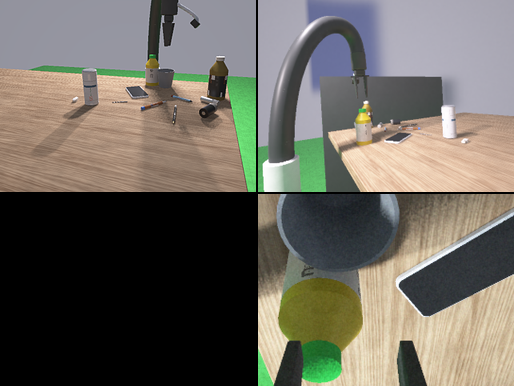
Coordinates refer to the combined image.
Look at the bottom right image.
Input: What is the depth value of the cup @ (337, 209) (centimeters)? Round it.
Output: 28 cm
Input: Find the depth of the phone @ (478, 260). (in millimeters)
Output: 335 mm
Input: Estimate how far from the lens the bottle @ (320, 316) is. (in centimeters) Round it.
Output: 21 cm
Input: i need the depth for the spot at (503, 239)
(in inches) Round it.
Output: 13 in
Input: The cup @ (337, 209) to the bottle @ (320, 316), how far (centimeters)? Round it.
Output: 11 cm
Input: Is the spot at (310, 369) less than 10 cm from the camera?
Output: no
